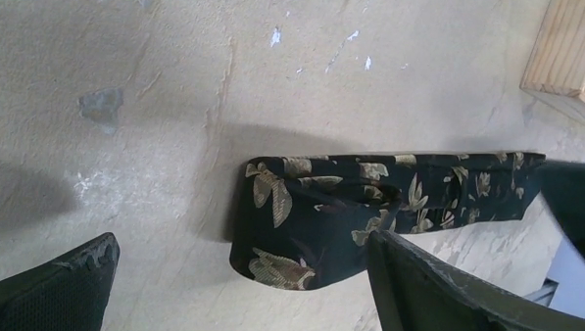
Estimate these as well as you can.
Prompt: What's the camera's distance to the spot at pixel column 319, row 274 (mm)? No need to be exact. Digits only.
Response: 189

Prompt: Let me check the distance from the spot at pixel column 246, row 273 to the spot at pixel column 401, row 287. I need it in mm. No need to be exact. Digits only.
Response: 85

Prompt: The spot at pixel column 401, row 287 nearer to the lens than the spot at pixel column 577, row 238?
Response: Yes

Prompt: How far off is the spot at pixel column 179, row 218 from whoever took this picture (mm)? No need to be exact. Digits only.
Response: 191

